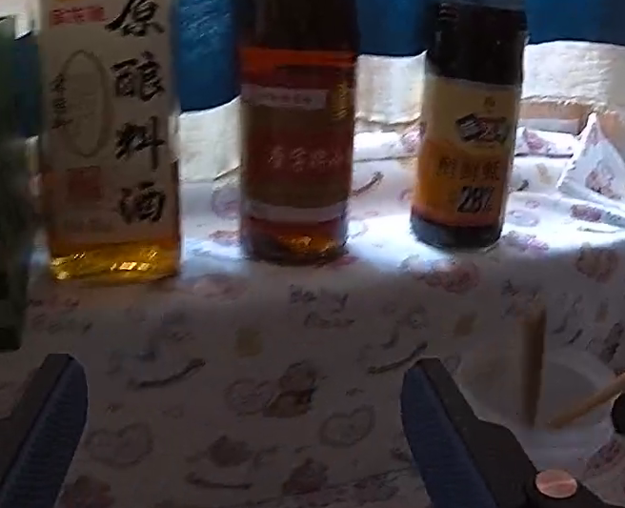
Of the spot at x=176, y=201 and the spot at x=364, y=239, the more distant from the viewpoint is the spot at x=364, y=239.
The distance between the lens and the spot at x=493, y=22 is 28.9 cm.
The depth of the spot at x=557, y=443 is 25.7 cm.
Seen from the camera, of the spot at x=568, y=432 and the spot at x=372, y=295 the further one is the spot at x=372, y=295.
